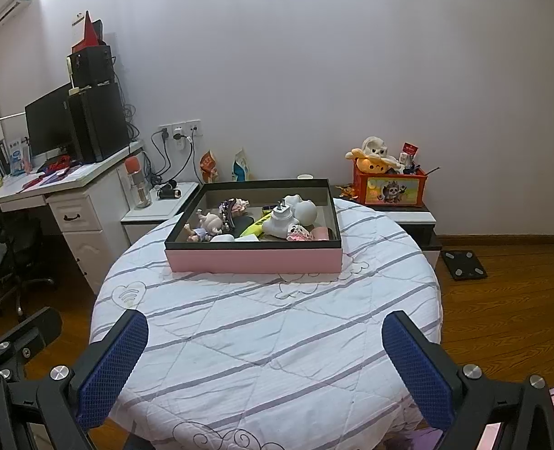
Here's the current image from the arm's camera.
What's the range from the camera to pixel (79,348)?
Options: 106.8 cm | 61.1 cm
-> 106.8 cm
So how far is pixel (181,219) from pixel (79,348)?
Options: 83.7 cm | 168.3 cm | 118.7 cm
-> 118.7 cm
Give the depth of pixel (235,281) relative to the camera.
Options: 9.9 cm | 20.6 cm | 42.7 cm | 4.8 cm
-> 42.7 cm
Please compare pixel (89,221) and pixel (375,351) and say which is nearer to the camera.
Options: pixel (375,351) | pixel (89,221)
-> pixel (375,351)
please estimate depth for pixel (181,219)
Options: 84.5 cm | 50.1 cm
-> 50.1 cm
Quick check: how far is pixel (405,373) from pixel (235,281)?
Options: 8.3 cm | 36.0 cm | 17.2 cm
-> 36.0 cm
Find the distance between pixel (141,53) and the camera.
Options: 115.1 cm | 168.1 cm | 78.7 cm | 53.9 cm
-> 115.1 cm
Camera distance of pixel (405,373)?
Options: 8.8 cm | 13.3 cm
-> 8.8 cm
